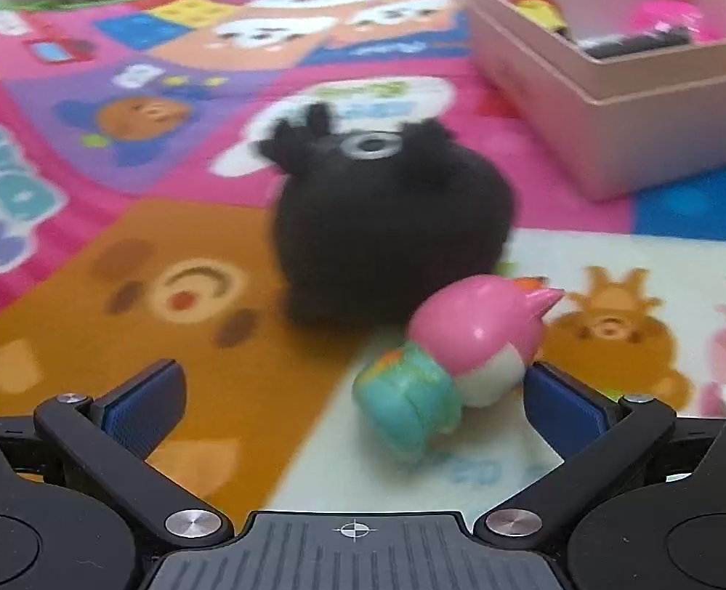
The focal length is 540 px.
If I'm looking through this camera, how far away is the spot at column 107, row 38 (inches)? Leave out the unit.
20.0

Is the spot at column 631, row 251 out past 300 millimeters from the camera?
No

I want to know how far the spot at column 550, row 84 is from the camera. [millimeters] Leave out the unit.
237

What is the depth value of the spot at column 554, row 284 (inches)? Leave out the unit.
7.9

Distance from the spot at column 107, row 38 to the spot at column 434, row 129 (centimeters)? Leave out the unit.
51.6

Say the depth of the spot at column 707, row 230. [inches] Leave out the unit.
7.8

